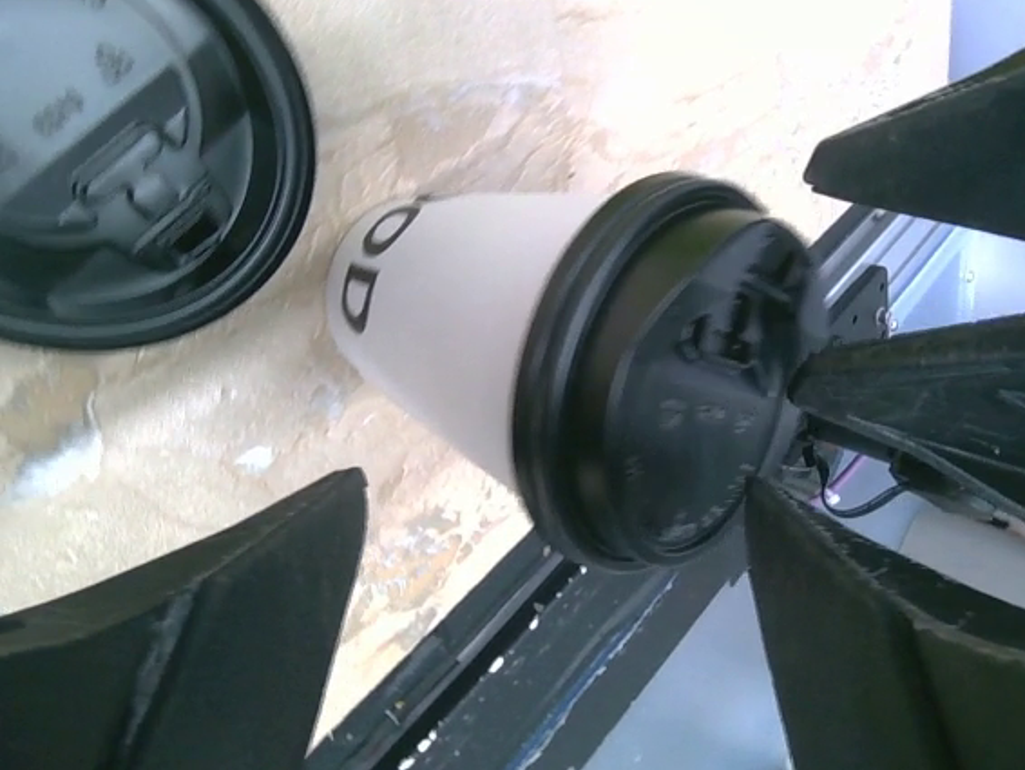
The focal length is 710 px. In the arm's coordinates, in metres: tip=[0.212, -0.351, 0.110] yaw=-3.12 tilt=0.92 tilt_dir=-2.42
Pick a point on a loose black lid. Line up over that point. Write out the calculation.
Loose black lid: pixel (127, 134)
Spot straight below the gripper: (552, 490)
Offset right in the picture ~ -0.045 m
Offset up in the picture ~ 0.070 m
Picture right, in the arm's axes = (cos(yaw), sin(yaw)) = (cos(-3.12), sin(-3.12)) = (-1.000, -0.022)
Picture up, in the arm's axes = (-sin(yaw), cos(yaw)) = (0.022, -1.000)
Move = offset right * picture right + offset up * picture up = -0.045 * (-1.000, -0.022) + 0.070 * (0.022, -1.000) = (0.047, -0.069) m
New position = tip + move = (0.212, -0.351) + (0.047, -0.069) = (0.259, -0.420) m
Length of the move = sqrt(0.047**2 + (-0.069)**2) = 0.083 m
Lined up before moving (within 0.02 m)? 0.083 >= 0.02, so no
